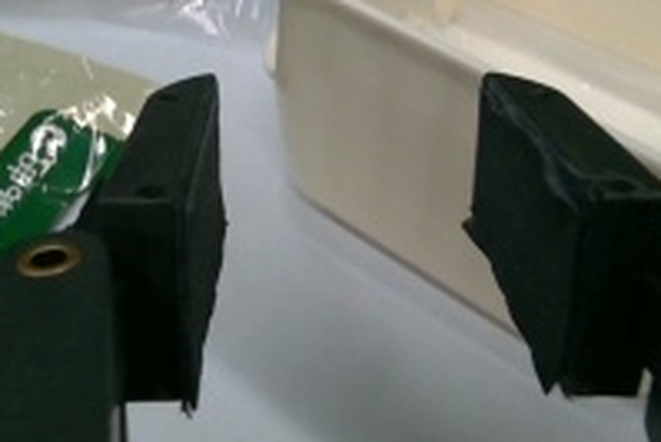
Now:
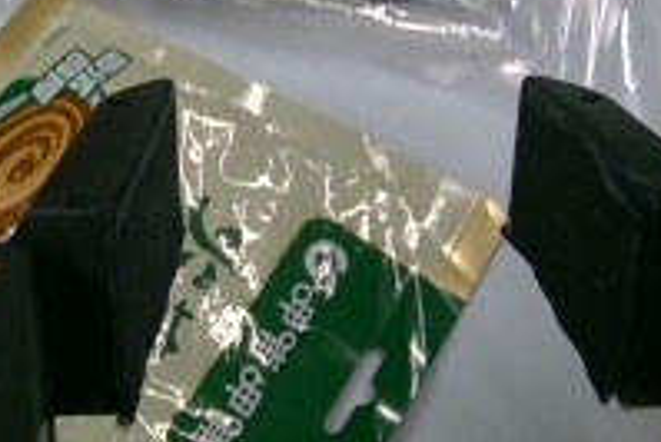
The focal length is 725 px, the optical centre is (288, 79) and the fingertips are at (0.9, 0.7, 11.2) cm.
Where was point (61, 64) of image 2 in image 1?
out of view
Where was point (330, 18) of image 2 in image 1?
out of view
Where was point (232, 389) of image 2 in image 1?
out of view
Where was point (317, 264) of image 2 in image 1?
[40, 140]
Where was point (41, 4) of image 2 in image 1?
out of view
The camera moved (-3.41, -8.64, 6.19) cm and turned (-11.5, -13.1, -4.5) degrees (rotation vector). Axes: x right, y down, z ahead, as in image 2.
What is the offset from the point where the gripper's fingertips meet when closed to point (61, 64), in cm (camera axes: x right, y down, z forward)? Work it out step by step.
In image 1: out of view, so can't triangulate
Estimated depth ~ 24.9 cm
Right of the camera = (x - centre x) * depth / focal length = (61 - 288) * 24.9 / 725 = -7.8 cm
Down from the camera = (y - centre y) * depth / focal length = (64 - 79) * 24.9 / 725 = -0.5 cm
Offset = (right, down, depth) - fingertips = (-7.8, -0.5, 24.9) - (0.9, 0.7, 11.2) = (-8.7, -1.2, 13.7) cm
Between the fingers? no
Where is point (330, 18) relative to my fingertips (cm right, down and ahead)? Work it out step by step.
In image 1: out of view, so can't triangulate
Estimated depth ~ 24.6 cm
Right of the camera = (x - centre x) * depth / focal length = (330 - 288) * 24.6 / 725 = 1.4 cm
Down from the camera = (y - centre y) * depth / focal length = (18 - 79) * 24.6 / 725 = -2.1 cm
Offset = (right, down, depth) - fingertips = (1.4, -2.1, 24.6) - (0.9, 0.7, 11.2) = (0.5, -2.8, 13.4) cm
Between the fingers? no
